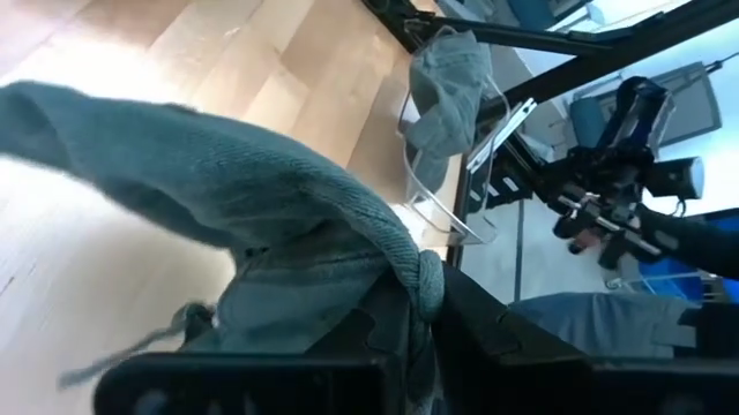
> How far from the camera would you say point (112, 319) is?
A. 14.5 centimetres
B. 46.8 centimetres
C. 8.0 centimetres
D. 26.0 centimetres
D.
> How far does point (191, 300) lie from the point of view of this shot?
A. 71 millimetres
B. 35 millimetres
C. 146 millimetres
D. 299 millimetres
D.
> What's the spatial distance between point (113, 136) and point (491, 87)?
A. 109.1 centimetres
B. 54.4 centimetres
B.
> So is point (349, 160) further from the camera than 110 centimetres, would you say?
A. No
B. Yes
A.
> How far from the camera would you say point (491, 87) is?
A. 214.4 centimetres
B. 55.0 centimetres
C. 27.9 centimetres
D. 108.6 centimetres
B.
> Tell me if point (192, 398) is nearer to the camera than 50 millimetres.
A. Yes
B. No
A.
